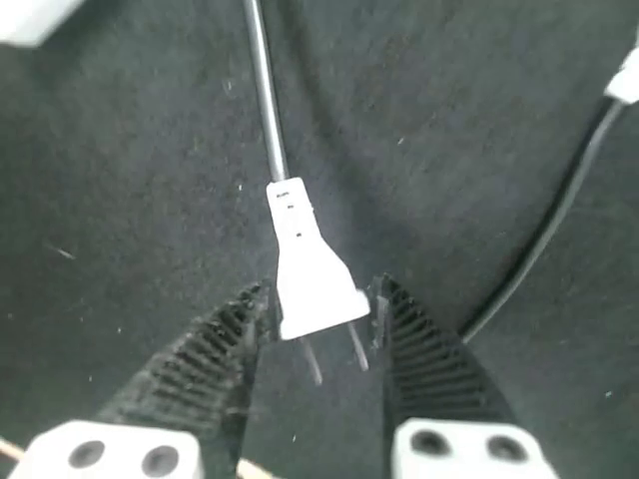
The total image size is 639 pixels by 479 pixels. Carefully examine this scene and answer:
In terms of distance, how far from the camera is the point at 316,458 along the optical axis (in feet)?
0.58

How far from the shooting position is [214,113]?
5.39 inches

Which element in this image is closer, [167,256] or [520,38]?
[520,38]

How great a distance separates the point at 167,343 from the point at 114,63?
0.307ft

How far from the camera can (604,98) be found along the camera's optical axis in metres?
0.14

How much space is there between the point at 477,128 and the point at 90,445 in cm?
12.7

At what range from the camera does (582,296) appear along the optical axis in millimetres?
156

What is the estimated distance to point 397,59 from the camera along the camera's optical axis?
133 mm

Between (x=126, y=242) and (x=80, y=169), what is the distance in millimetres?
27

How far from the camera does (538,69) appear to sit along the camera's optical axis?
134mm

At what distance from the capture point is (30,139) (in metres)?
0.14

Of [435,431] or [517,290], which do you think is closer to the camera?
[435,431]

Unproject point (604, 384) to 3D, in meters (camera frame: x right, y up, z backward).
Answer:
(0.107, -0.056, -0.167)

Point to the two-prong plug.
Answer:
(307,271)

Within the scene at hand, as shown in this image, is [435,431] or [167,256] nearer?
[435,431]

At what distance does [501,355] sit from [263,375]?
0.09 metres

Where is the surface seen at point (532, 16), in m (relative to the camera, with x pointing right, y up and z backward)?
(0.062, 0.061, -0.129)

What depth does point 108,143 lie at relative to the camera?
0.457 feet
